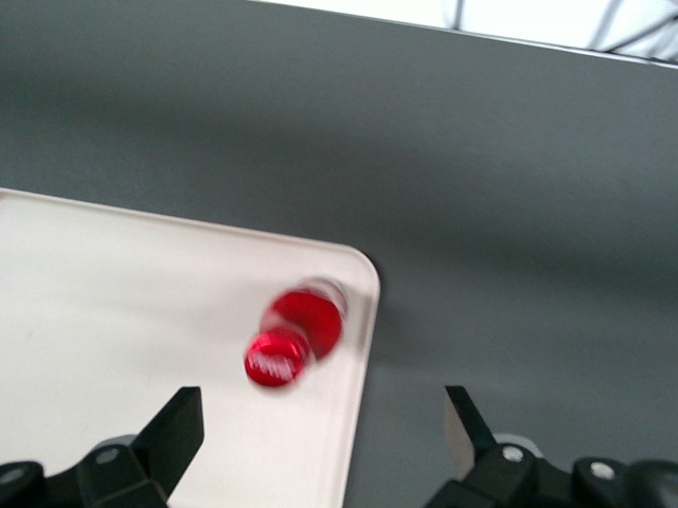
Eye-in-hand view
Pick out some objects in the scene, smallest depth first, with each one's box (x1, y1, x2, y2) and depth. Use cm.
1. red bottle: [245, 278, 346, 387], 25.3 cm
2. white tray: [0, 188, 379, 508], 36.9 cm

